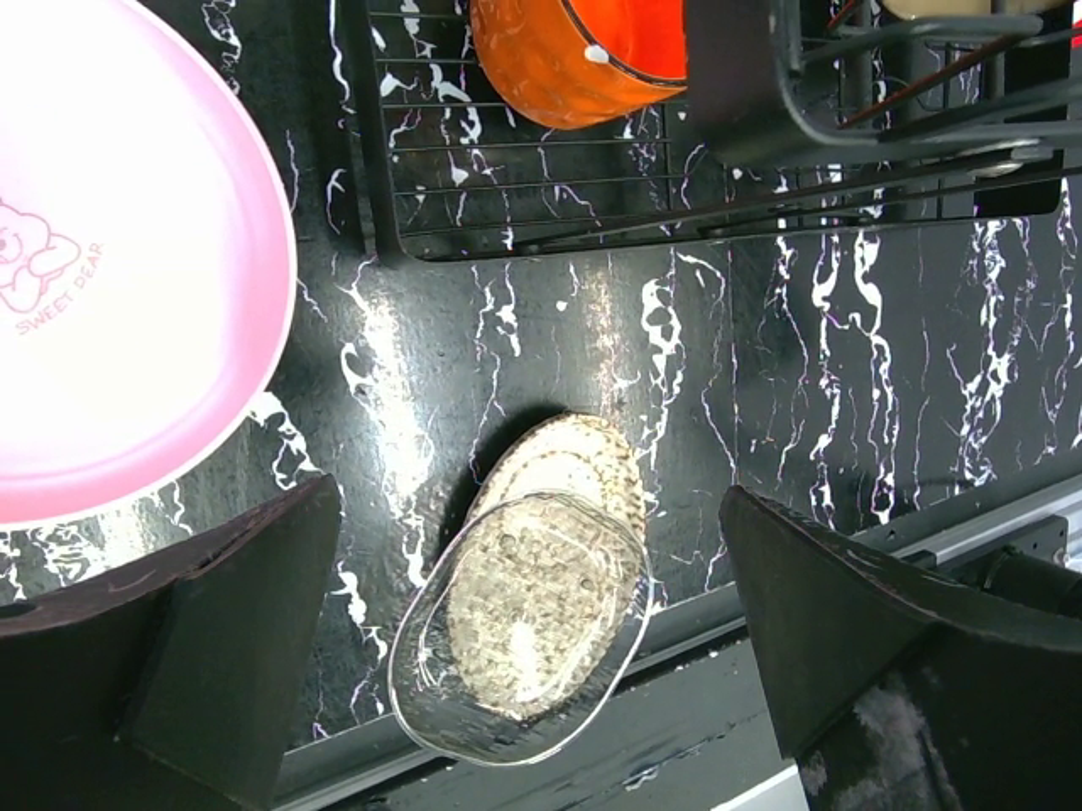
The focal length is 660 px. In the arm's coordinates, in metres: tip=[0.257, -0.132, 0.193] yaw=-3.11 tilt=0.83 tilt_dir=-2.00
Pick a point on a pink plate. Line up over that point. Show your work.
Pink plate: at (147, 254)
Going straight down, the gripper lands at: (369, 401)
Offset right in the image: about -0.088 m
Offset up in the image: about 0.064 m
Image right, in the arm's axes = (cos(yaw), sin(yaw)) = (cos(-3.11), sin(-3.11)) = (-1.000, -0.032)
Image up, in the arm's axes = (-sin(yaw), cos(yaw)) = (0.032, -1.000)
Move = offset right * image right + offset up * image up = -0.088 * (-1.000, -0.032) + 0.064 * (0.032, -1.000) = (0.090, -0.061) m
Target = tip + move = (0.257, -0.132) + (0.090, -0.061) = (0.347, -0.193) m
Length of the move = sqrt(0.090^2 + (-0.061)^2) = 0.109 m
Already lined up (within 0.02 m)? 0.109 >= 0.02, so no
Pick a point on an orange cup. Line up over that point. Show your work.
Orange cup: at (572, 63)
Going straight down, the gripper lands at: (369, 401)
Offset right in the image: about 0.052 m
Offset up in the image: about 0.129 m
Image right, in the arm's axes = (cos(yaw), sin(yaw)) = (cos(-3.11), sin(-3.11)) = (-1.000, -0.032)
Image up, in the arm's axes = (-sin(yaw), cos(yaw)) = (0.032, -1.000)
Move = offset right * image right + offset up * image up = 0.052 * (-1.000, -0.032) + 0.129 * (0.032, -1.000) = (-0.048, -0.131) m
Target = tip + move = (0.257, -0.132) + (-0.048, -0.131) = (0.209, -0.263) m
Length of the move = sqrt((-0.048)^2 + (-0.131)^2) = 0.140 m
Already lined up (within 0.02 m)? 0.140 >= 0.02, so no
